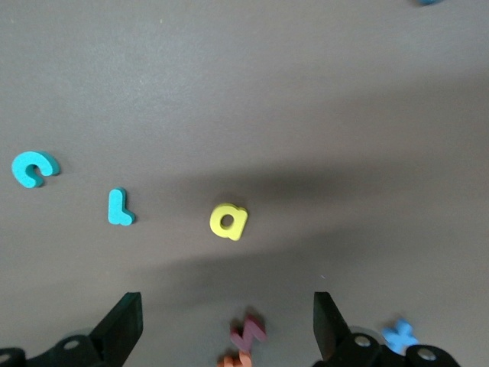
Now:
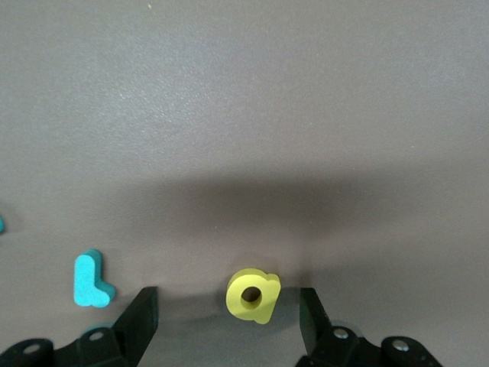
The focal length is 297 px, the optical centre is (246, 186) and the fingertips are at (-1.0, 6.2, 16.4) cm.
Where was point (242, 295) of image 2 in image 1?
[221, 220]
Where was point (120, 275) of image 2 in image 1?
[138, 206]
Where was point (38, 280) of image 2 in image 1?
[83, 206]
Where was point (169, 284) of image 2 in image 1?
[171, 213]
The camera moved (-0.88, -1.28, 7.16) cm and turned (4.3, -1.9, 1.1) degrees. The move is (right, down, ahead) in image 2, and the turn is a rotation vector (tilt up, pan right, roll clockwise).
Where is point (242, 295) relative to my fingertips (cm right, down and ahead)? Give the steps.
In image 1: (221, 220)
Lens distortion: small
Without the rotation = (221, 220) rotated by (-4.3, 1.9, -1.1) degrees = (232, 243)
Shift in y = 243 - 295 = -52 px
Pixels from centre = 243 - 186 = 57 px
Depth = (focal length * move down - pixels from centre * move ahead) / shift = (297 * (-1.28) - 57 * 7.16) / (-52) = (-380.16 - 408.12) / (-52) = -788.28 / (-52) = 15.2 cm
Right of the camera = (x - centre x) * depth / focal length = (242 - 246) * 15.2 / 297 = -0.2 cm
Down from the camera = (y - centre y) * depth / focal length = (295 - 186) * 15.2 / 297 = 5.6 cm
Offset = (right, down, depth) - fingertips = (-0.2, 5.6, 15.2) - (-1.0, 6.2, 16.4) = (0.8, -0.6, -1.2) cm
Between the fingers? yes
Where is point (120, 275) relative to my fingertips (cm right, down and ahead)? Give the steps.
In image 1: (138, 206)
Lens distortion: small
Without the rotation = (138, 206) rotated by (-4.3, 1.9, -1.1) degrees = (149, 230)
Shift in y = 230 - 275 = -45 px
Pixels from centre = 230 - 186 = 44 px
Depth = (focal length * move down - pixels from centre * move ahead) / shift = (297 * (-1.28) - 44 * 7.16) / (-45) = (-380.16 - 315.04) / (-45) = -695.2 / (-45) = 15.4 cm
Right of the camera = (x - centre x) * depth / focal length = (120 - 246) * 15.4 / 297 = -6.5 cm
Down from the camera = (y - centre y) * depth / focal length = (275 - 186) * 15.4 / 297 = 4.6 cm
Offset = (right, down, depth) - fingertips = (-6.5, 4.6, 15.4) - (-1.0, 6.2, 16.4) = (-5.5, -1.6, -1.0) cm
Between the fingers? no
